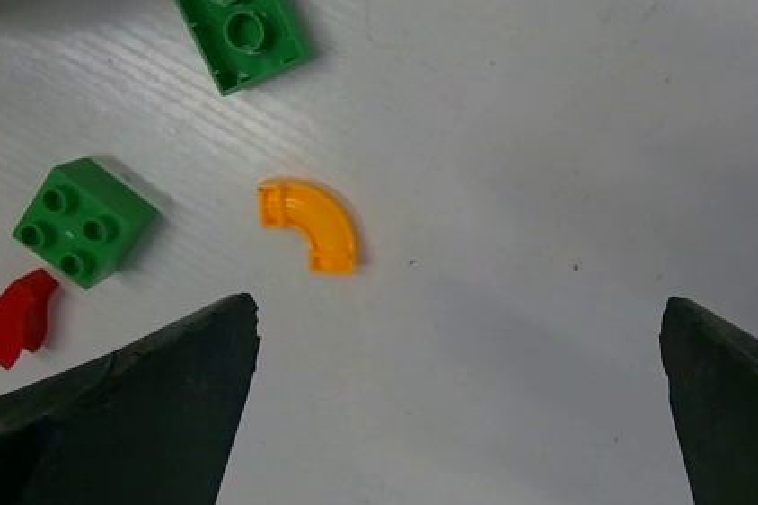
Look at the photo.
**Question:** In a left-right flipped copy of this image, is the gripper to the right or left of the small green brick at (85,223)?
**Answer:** left

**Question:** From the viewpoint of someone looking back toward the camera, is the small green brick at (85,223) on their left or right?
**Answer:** right

